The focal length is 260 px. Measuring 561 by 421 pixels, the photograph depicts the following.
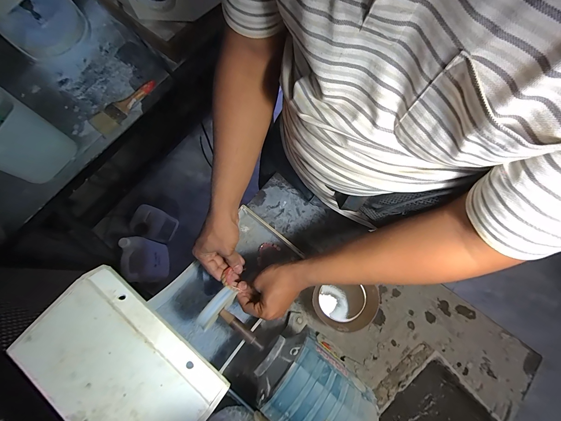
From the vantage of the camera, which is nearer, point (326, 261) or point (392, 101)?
point (392, 101)

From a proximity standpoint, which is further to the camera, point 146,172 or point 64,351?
point 146,172

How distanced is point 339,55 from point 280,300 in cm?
34.3

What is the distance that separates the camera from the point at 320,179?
40.2 cm

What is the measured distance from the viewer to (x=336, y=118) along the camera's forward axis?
0.29 meters

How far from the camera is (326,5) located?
0.22 m

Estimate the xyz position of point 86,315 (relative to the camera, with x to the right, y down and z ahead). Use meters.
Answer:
(-0.194, 0.105, 0.262)

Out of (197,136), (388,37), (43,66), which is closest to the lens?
(388,37)

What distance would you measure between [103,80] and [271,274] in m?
0.75

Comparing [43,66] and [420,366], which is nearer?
[420,366]

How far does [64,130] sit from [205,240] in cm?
56.0

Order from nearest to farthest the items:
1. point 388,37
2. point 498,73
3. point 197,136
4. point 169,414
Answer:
point 498,73, point 388,37, point 169,414, point 197,136

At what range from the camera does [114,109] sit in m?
0.71

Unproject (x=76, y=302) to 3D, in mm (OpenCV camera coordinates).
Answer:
(-206, 93, 265)

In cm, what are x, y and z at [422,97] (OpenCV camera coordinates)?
(12.2, -9.7, 22.5)

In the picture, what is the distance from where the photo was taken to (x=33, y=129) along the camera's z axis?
0.59 meters

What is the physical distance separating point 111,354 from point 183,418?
92mm

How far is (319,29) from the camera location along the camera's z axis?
0.767ft

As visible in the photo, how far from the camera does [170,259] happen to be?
4.177 ft

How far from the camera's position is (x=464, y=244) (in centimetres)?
29.0

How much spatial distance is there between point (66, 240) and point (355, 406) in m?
1.26

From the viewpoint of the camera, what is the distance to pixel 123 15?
748mm

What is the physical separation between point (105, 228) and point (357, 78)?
144.2cm
